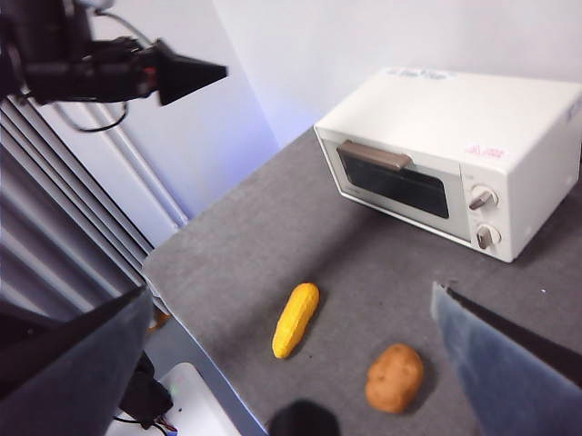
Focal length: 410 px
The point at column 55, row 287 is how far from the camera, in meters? 1.509 meters
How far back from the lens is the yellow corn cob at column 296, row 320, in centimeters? 65.5 centimeters
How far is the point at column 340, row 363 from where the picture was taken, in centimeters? 61.3 centimeters
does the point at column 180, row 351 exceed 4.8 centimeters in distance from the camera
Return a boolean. True
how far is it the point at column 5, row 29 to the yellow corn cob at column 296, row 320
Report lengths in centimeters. 51.3 centimeters
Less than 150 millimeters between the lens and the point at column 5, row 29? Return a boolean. False
